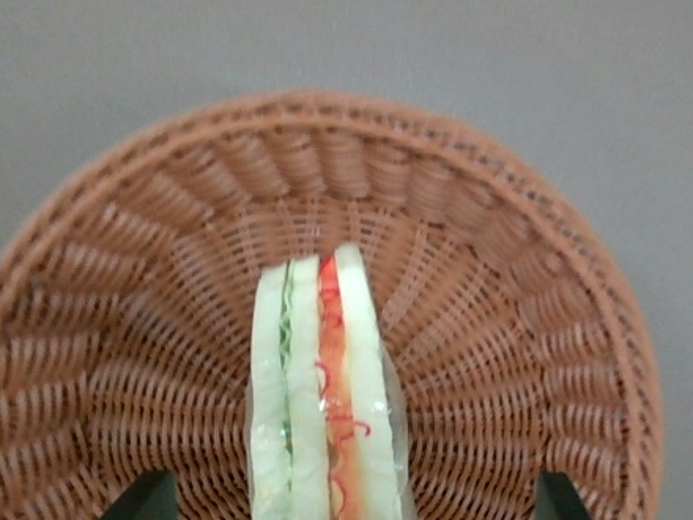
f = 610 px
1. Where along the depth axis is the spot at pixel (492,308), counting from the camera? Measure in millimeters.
288
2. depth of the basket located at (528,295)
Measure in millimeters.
276
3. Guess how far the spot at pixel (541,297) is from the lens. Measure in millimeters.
269
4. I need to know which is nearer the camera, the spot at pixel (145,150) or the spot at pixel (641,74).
spot at pixel (145,150)
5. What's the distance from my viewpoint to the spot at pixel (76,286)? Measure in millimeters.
272
